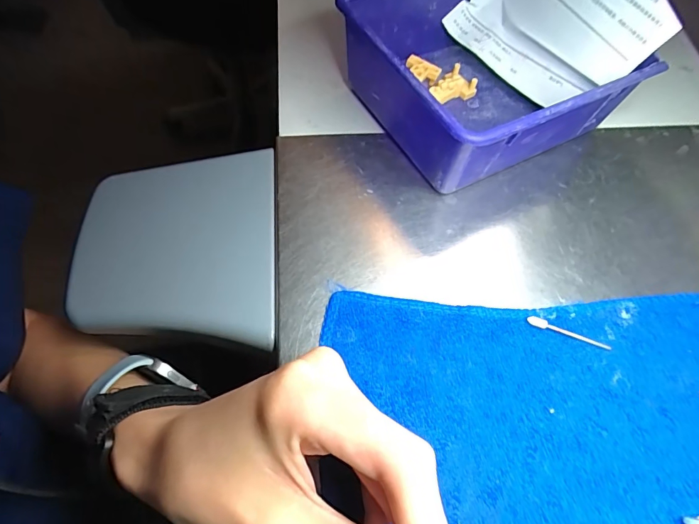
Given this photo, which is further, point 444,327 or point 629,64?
point 629,64

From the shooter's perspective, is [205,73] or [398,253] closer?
[398,253]

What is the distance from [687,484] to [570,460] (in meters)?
0.056

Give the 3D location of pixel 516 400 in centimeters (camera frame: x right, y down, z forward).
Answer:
(8.9, 7.3, 21.6)

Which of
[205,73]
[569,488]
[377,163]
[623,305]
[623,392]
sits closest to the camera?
[569,488]

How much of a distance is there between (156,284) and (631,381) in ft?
1.152

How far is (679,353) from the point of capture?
23.2 cm

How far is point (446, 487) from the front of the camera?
0.644 feet

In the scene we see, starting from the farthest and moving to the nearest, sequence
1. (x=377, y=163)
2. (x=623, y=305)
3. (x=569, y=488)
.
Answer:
(x=377, y=163) > (x=623, y=305) > (x=569, y=488)

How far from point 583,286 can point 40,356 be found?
37.4cm

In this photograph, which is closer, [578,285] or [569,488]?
[569,488]

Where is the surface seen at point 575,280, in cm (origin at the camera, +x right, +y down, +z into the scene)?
(14.1, 1.1, 25.3)

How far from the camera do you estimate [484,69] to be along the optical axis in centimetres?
34.4

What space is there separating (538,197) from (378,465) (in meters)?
0.229

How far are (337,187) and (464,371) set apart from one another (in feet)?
0.481

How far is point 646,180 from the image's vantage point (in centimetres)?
29.9

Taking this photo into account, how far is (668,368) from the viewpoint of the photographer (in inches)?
8.95

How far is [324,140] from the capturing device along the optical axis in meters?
0.308

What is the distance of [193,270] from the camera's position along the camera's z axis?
35.6 cm

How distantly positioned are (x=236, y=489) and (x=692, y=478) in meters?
0.218

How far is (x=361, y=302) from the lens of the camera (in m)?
0.241

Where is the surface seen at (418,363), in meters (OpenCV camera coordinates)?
(0.038, 0.056, 0.224)

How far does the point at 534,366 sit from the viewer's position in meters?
0.225
